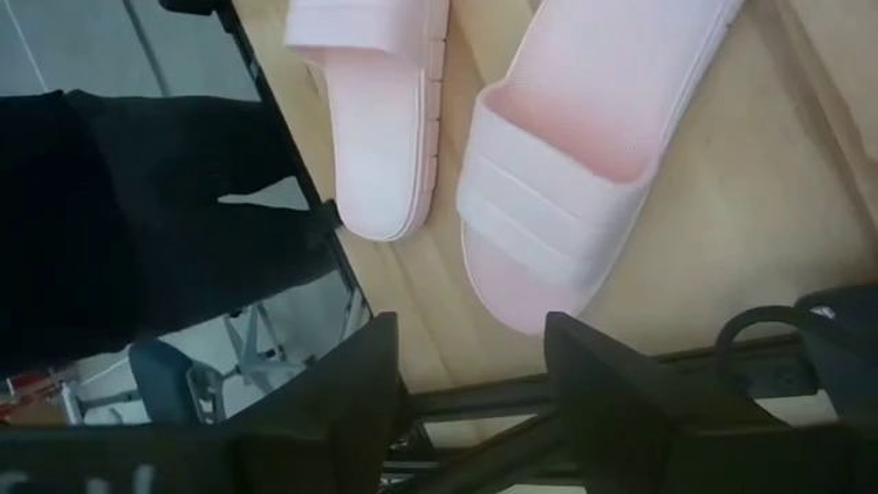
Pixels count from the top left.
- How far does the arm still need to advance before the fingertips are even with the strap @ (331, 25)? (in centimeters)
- 19.1 cm
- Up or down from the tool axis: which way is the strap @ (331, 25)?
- Up
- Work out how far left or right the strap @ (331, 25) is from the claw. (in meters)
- Left by 0.074 m
